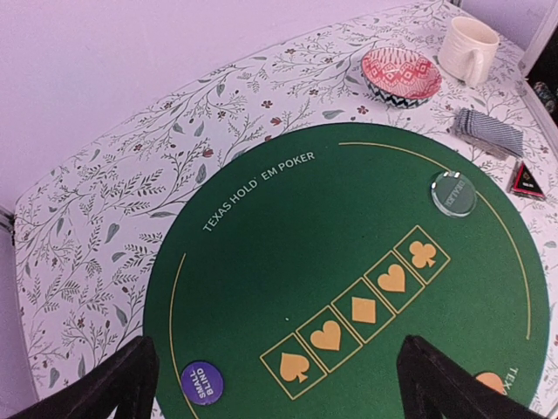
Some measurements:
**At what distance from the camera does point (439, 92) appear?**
40.4 cm

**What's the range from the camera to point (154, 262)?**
33.3 cm

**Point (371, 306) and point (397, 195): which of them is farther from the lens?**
Point (397, 195)

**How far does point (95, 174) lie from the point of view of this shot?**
41.8 cm

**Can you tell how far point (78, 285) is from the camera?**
33.3 cm

